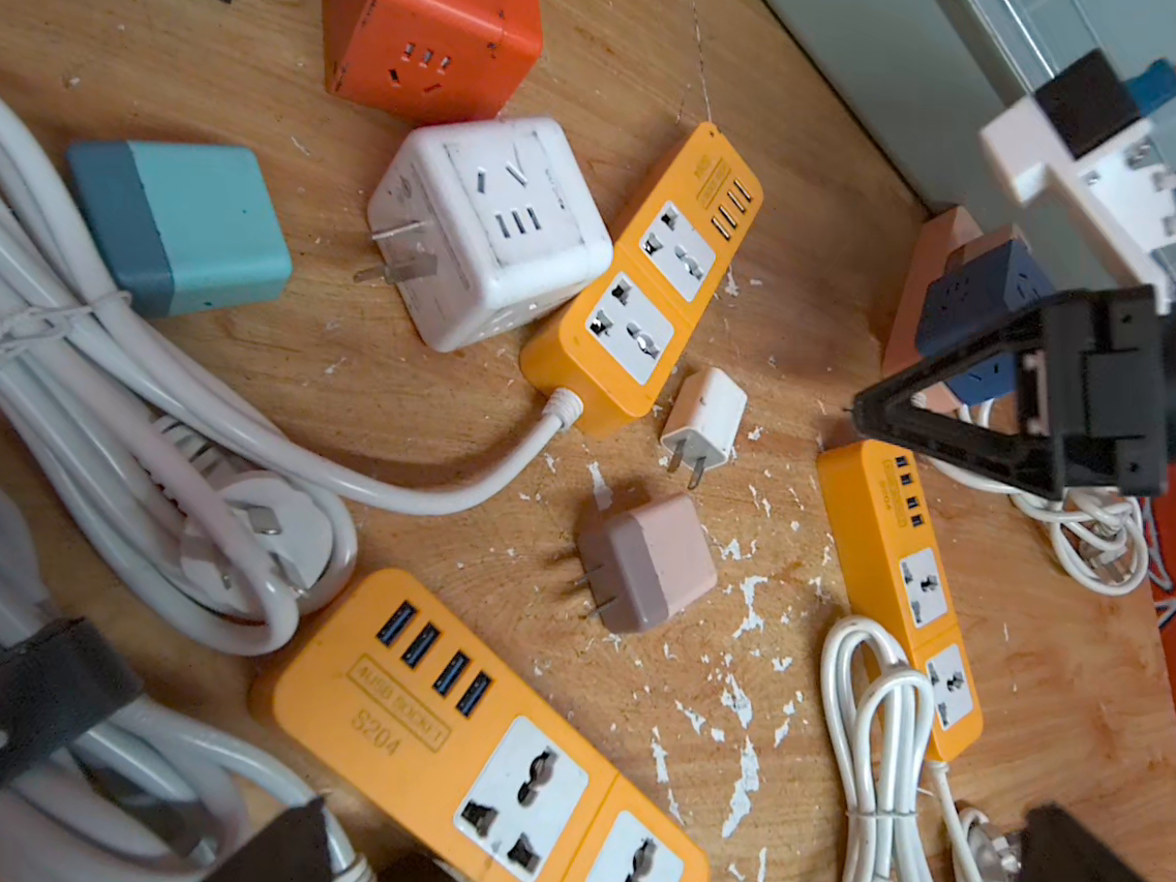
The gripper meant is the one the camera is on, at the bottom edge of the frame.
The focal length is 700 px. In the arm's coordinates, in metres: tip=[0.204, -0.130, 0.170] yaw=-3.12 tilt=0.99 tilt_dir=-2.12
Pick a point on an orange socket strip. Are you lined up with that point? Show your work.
Orange socket strip: pixel (395, 694)
Going straight down, the gripper lands at: (371, 762)
Gap right in the image ≈ 0.004 m
Gap up in the image ≈ 0.016 m
Image right, in the arm's axes = (cos(yaw), sin(yaw)) = (cos(-3.12), sin(-3.12)) = (-1.000, -0.022)
Image up, in the arm's axes = (-sin(yaw), cos(yaw)) = (0.022, -1.000)
Move = gap right × image right + gap up × image up = 0.004 × (-1.000, -0.022) + 0.016 × (0.022, -1.000) = (-0.004, -0.016) m
New position = tip + move = (0.204, -0.130) + (-0.004, -0.016) = (0.200, -0.146) m
Length of the move = √((-0.004)² + (-0.016)²) = 0.016 m
Lined up (within 0.02 m)? 0.016 < 0.02, so yes
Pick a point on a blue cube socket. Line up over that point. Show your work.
Blue cube socket: pixel (174, 203)
Going straight down, the gripper lands at: (371, 762)
Gap right in the image ≈ -0.069 m
Gap up in the image ≈ 0.139 m
Image right, in the arm's axes = (cos(yaw), sin(yaw)) = (cos(-3.12), sin(-3.12)) = (-1.000, -0.022)
Image up, in the arm's axes = (-sin(yaw), cos(yaw)) = (0.022, -1.000)
Move = gap right × image right + gap up × image up = -0.069 × (-1.000, -0.022) + 0.139 × (0.022, -1.000) = (0.072, -0.137) m
New position = tip + move = (0.204, -0.130) + (0.072, -0.137) = (0.276, -0.267) m
Length of the move = √(0.072² + (-0.137)²) = 0.155 m
Lined up already (within 0.02 m)? 0.155 ≥ 0.02, so no
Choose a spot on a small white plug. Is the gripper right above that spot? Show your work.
Small white plug: pixel (704, 415)
Going straight down, the gripper lands at: (371, 762)
Gap right in the image ≈ 0.128 m
Gap up in the image ≈ 0.123 m
Image right, in the arm's axes = (cos(yaw), sin(yaw)) = (cos(-3.12), sin(-3.12)) = (-1.000, -0.022)
Image up, in the arm's axes = (-sin(yaw), cos(yaw)) = (0.022, -1.000)
Move = gap right × image right + gap up × image up = 0.128 × (-1.000, -0.022) + 0.123 × (0.022, -1.000) = (-0.125, -0.126) m
New position = tip + move = (0.204, -0.130) + (-0.125, -0.126) = (0.079, -0.256) m
Length of the move = √((-0.125)² + (-0.126)²) = 0.177 m
Lined up (within 0.02 m)? 0.177 ≥ 0.02, so no
